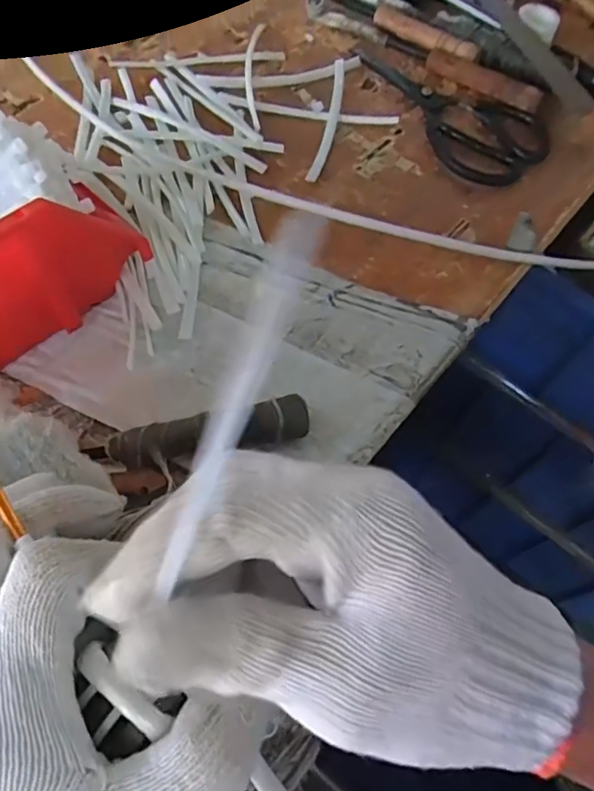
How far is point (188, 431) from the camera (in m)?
0.38
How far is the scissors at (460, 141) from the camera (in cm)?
58.8
